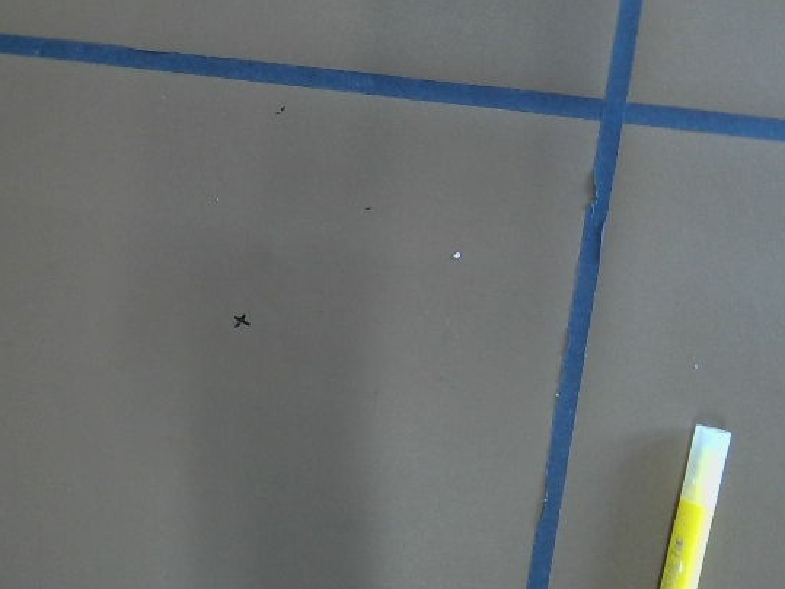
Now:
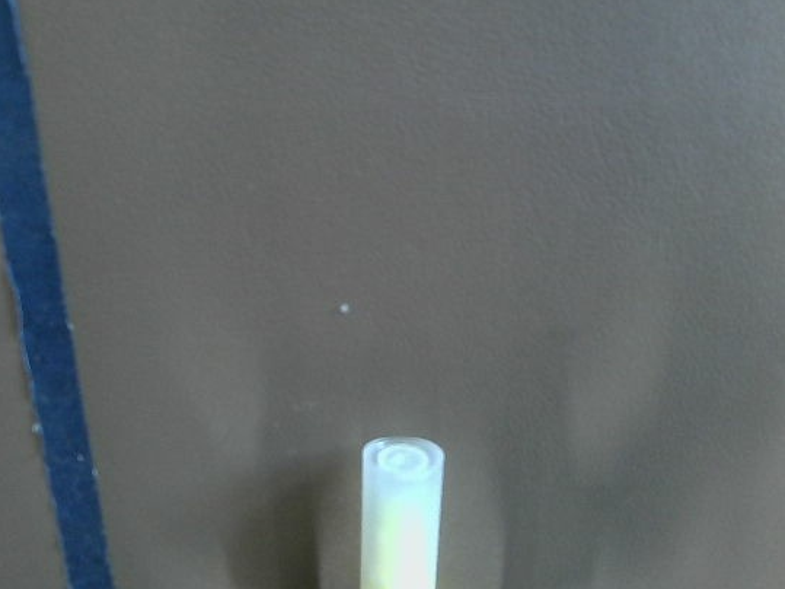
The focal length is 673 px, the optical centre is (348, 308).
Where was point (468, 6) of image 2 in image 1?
[759, 265]
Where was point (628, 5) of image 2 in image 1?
out of view
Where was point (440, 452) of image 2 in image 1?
[723, 435]
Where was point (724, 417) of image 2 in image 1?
out of view
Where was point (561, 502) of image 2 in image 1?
[770, 472]
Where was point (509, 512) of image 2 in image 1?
[746, 473]
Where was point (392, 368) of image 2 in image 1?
[706, 396]
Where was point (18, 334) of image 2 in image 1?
[556, 355]
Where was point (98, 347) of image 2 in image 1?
[587, 366]
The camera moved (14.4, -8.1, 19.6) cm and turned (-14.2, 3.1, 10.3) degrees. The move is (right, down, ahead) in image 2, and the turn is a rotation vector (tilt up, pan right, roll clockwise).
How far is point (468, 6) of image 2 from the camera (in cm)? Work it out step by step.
In image 1: (759, 265)
Lens distortion: small
With the camera's turn undone = (759, 265) rotated by (14.2, -3.1, -10.3) degrees = (704, 22)
Parallax in x = 704 - 468 = 236 px
Pixels from centre = 704 - 348 = 356 px
Depth = (focal length × move right - pixels from centre × move ahead) / parallax = (673 × 14.4 - 356 × 19.6) / 236 = (9691.2 - 6977.6) / 236 = 2713.6 / 236 = 11.5 cm
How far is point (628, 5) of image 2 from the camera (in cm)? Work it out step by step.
In image 1: out of view, so can't triangulate
Depth ≈ 11.3 cm
